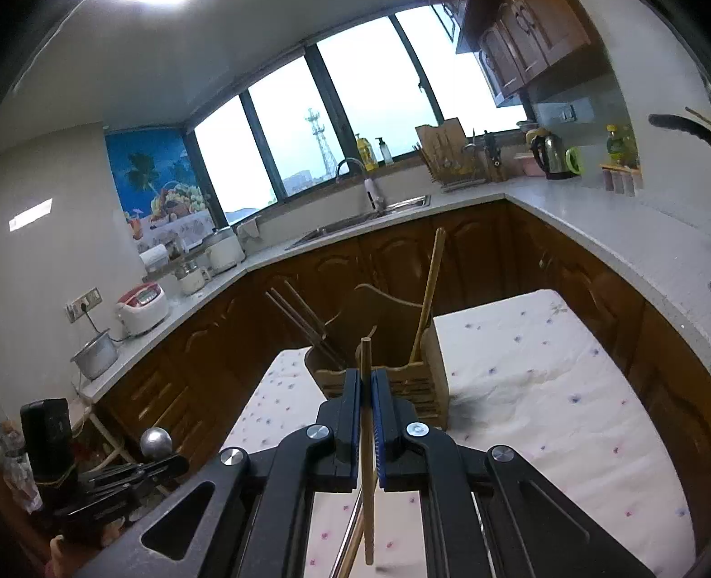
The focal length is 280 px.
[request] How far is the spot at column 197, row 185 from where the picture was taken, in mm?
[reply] 1904 mm.
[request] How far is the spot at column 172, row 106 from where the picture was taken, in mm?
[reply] 1369 mm.
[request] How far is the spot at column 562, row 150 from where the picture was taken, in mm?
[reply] 857 mm.
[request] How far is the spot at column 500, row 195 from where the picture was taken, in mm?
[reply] 955 mm.
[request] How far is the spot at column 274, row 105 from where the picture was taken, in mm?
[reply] 1589 mm.
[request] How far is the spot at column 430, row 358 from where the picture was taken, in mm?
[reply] 252 mm.
